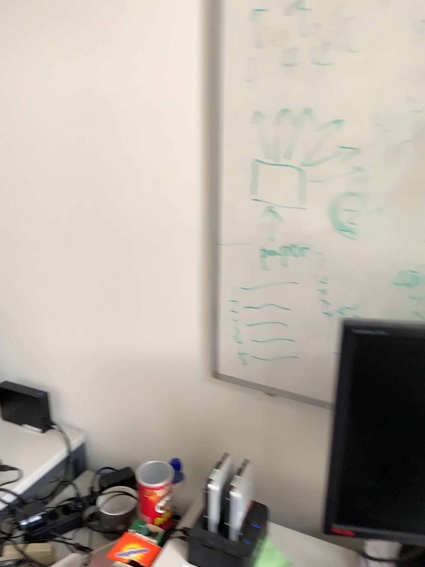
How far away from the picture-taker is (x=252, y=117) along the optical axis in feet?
2.97

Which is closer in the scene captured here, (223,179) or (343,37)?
(343,37)

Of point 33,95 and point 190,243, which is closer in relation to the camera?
point 190,243

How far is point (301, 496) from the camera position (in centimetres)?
111

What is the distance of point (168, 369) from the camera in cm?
120

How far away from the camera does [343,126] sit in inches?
32.8

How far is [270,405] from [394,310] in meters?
0.38

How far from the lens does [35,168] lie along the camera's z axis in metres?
1.23

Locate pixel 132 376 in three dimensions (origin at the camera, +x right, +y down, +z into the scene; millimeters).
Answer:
(-212, 267, 1267)

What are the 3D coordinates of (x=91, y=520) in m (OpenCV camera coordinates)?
(-0.30, 0.60, 1.16)

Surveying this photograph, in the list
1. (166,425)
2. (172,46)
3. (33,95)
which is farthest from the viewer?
(166,425)

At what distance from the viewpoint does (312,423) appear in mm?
1045

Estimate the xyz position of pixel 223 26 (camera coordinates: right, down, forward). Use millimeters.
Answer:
(23, -475, 890)

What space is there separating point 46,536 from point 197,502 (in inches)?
14.7

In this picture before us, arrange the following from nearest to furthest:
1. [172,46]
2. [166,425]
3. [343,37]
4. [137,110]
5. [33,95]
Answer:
[343,37] → [172,46] → [137,110] → [33,95] → [166,425]

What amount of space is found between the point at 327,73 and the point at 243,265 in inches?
15.8

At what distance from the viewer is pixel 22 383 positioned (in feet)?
4.93

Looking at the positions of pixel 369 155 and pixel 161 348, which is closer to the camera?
pixel 369 155

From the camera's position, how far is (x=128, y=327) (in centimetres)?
123

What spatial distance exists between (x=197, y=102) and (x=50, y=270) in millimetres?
636

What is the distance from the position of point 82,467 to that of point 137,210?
0.87m

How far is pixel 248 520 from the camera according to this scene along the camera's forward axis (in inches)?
37.8

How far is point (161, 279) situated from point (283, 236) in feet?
1.10
